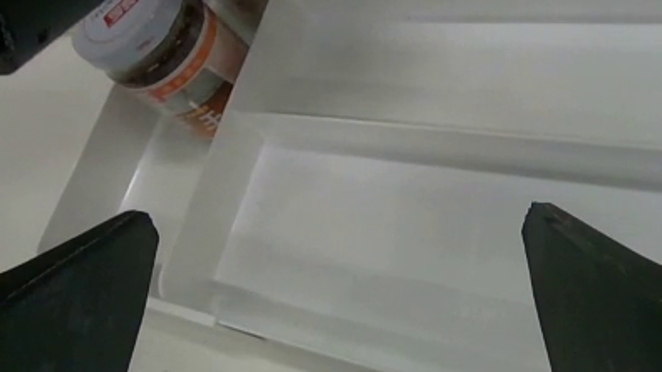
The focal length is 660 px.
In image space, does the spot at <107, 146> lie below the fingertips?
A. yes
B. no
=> B
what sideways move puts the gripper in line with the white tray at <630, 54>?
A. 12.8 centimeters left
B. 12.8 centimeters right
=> B
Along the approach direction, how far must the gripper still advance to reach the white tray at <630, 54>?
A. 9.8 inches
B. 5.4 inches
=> B
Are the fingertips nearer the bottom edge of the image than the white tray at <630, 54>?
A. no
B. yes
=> B
